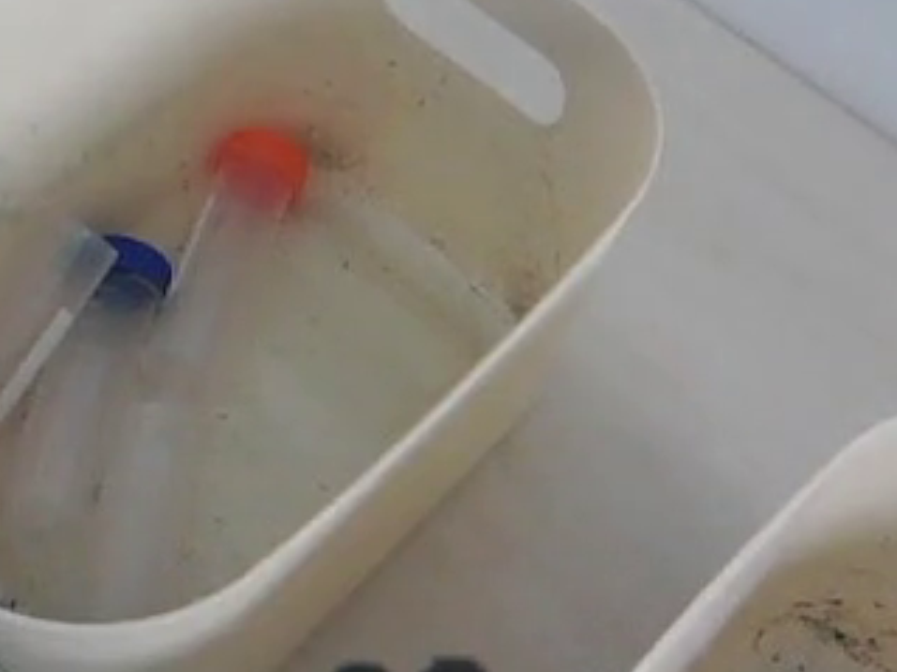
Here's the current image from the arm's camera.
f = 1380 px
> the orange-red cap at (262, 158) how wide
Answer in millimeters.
Probably around 38 millimeters.
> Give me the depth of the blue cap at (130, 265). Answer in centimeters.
Estimated at 48.1 centimeters.
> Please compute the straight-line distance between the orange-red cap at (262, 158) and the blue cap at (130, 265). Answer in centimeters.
Looks like 7.3 centimeters.
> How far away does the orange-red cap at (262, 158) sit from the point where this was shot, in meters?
0.522 meters, roughly.
